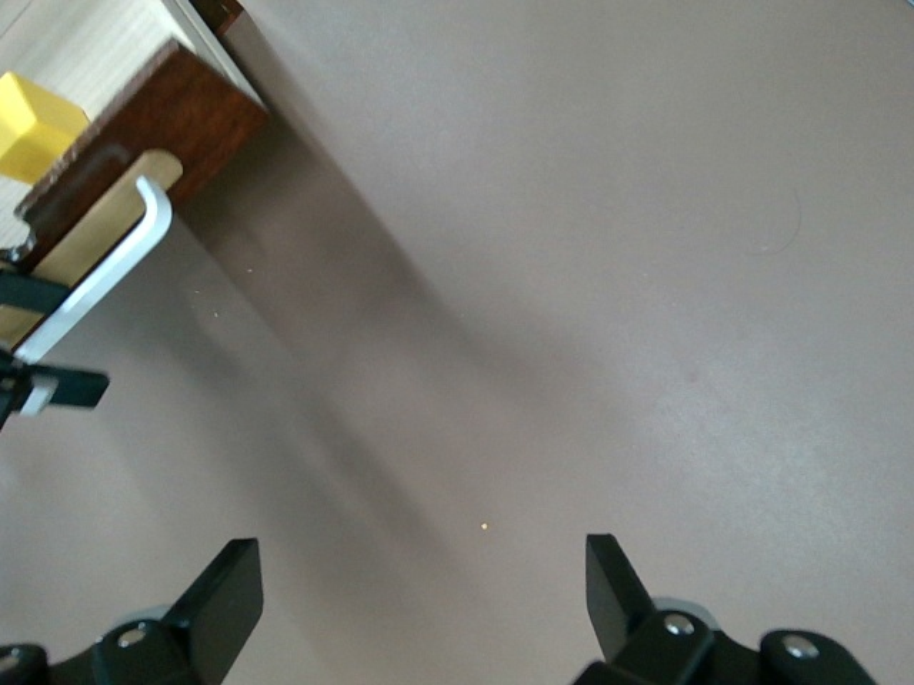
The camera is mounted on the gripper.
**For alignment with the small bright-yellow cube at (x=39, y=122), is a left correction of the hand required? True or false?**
True

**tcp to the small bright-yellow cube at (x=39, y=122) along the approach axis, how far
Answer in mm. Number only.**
248

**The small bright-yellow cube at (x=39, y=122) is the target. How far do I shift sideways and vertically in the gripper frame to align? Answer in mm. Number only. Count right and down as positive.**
[-283, -190]

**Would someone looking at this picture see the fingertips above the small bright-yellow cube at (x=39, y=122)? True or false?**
False

